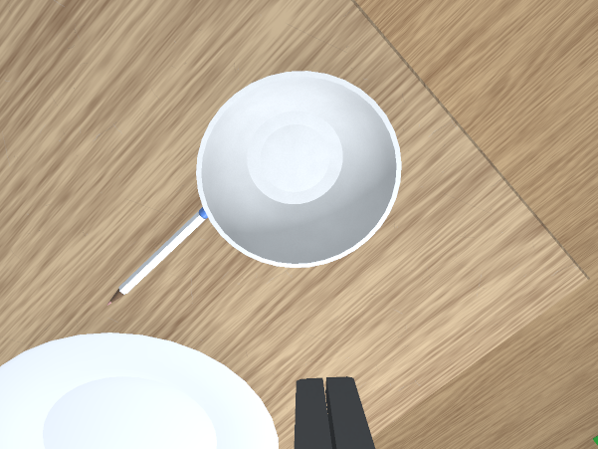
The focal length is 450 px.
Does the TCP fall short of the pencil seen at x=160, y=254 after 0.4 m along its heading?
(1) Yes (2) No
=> 2
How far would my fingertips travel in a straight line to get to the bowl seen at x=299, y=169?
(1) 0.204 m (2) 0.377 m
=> 1
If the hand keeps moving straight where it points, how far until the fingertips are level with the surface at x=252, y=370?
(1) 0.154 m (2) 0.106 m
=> 1
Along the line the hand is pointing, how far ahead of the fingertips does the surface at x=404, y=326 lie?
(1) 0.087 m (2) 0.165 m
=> 2
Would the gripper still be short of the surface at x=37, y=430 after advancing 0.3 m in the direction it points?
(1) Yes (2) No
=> 2
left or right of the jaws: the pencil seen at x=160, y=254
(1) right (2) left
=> 2
